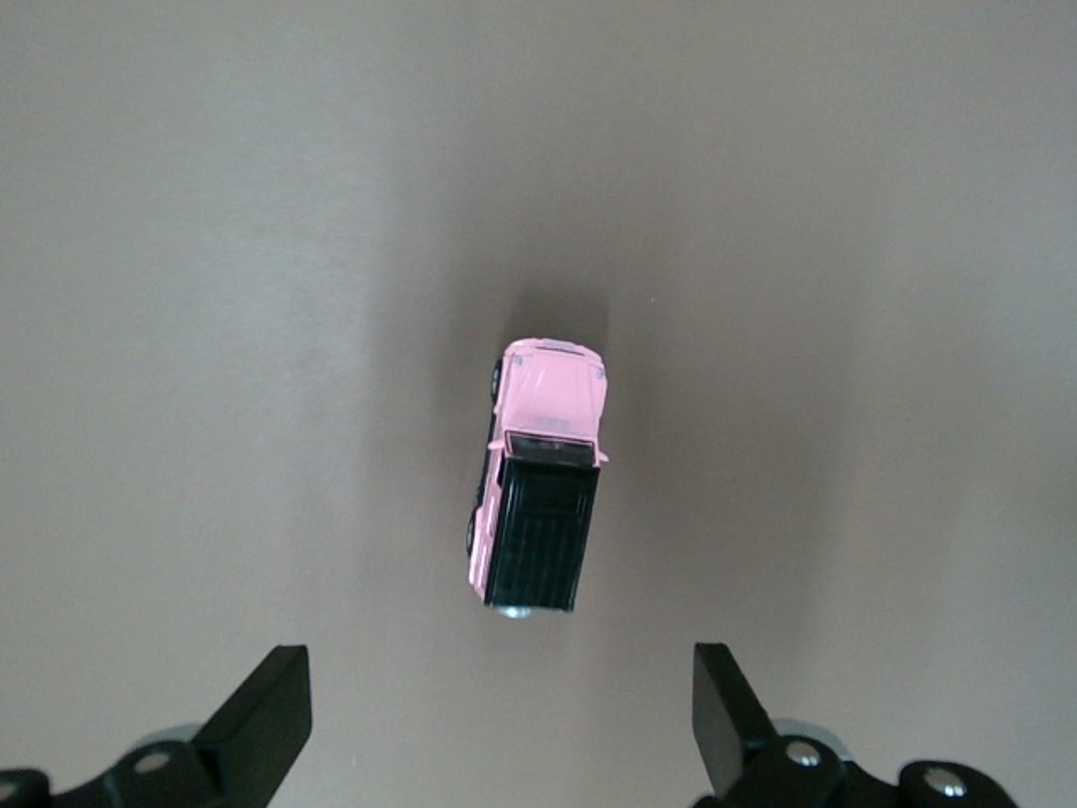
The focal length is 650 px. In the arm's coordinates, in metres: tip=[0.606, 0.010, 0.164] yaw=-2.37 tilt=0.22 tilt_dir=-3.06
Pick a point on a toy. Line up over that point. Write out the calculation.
Toy: at (539, 499)
Spot straight below the gripper: (467, 464)
Offset right in the image ≈ 0.029 m
Offset up in the image ≈ -0.005 m
Image right, in the arm's axes = (cos(yaw), sin(yaw)) = (cos(-2.37), sin(-2.37)) = (-0.717, -0.697)
Image up, in the arm's axes = (-sin(yaw), cos(yaw)) = (0.697, -0.717)
Move = offset right · image right + offset up · image up = 0.029 · (-0.717, -0.697) + (-0.005) · (0.697, -0.717) = (-0.024, -0.017) m
Target = tip + move = (0.606, 0.010) + (-0.024, -0.017) = (0.582, -0.007) m
Distance to move = √((-0.024)² + (-0.017)²) = 0.029 m
Lined up already (within 0.02 m)? 0.029 ≥ 0.02, so no
